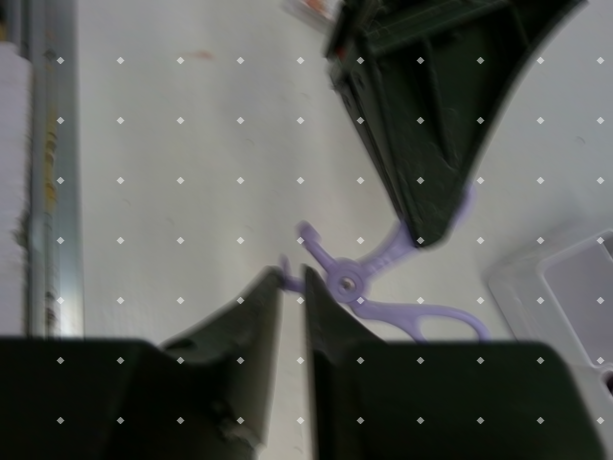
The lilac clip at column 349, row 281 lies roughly 3 cm from the fingertips.
